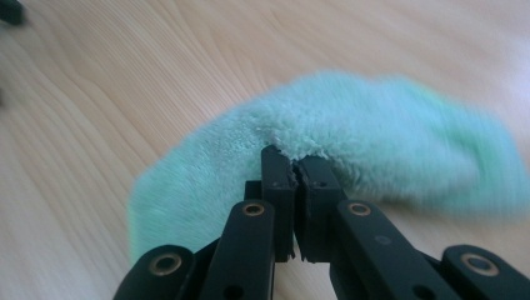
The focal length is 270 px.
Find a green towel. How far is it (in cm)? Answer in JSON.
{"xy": [414, 149], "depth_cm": 15.4}
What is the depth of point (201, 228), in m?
0.159
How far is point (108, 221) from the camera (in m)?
0.173
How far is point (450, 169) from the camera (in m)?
0.154
